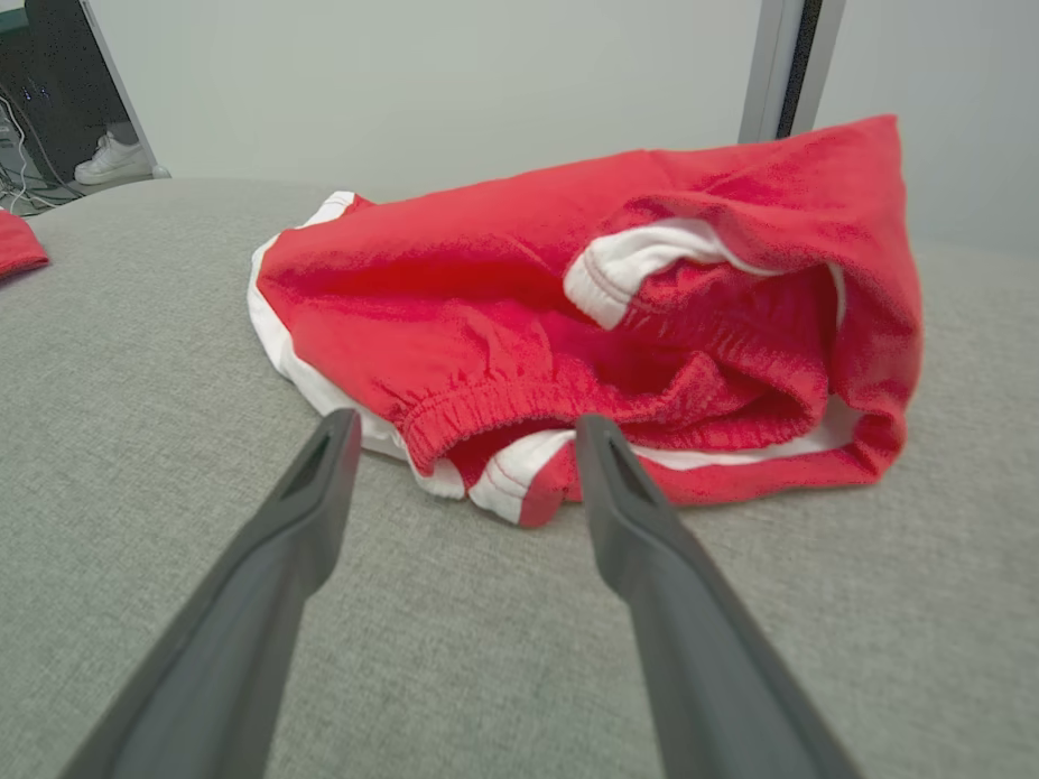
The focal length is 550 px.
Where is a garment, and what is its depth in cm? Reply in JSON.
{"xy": [545, 303], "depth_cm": 20.2}
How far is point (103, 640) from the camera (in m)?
0.154
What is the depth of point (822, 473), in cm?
15.9
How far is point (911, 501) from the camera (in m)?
0.157
